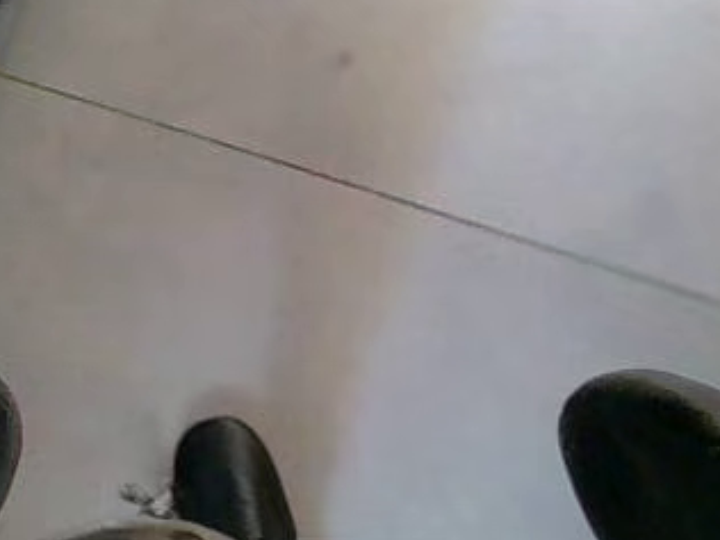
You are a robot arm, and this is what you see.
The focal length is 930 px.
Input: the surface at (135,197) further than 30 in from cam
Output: No
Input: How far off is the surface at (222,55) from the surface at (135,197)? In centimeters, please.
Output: It comes to 11.9 cm.
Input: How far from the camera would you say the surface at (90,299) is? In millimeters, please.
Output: About 644 mm.
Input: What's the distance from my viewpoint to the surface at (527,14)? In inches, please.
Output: 26.3 in.
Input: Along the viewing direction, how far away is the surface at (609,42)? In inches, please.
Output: 26.2 in from the camera.
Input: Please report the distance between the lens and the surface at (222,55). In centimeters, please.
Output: Its depth is about 66.1 cm.
